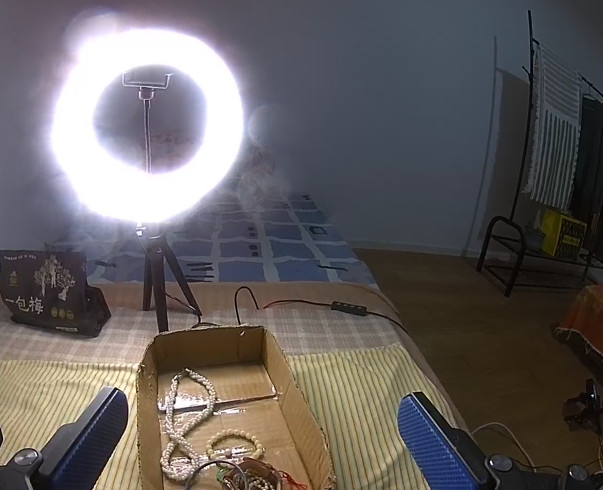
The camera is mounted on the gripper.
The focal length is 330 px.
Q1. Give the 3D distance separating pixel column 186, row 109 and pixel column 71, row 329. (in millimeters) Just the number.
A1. 406

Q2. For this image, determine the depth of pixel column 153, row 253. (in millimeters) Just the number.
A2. 470

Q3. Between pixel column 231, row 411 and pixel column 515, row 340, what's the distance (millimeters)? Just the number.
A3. 1339

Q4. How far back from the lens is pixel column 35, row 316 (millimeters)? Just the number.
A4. 432

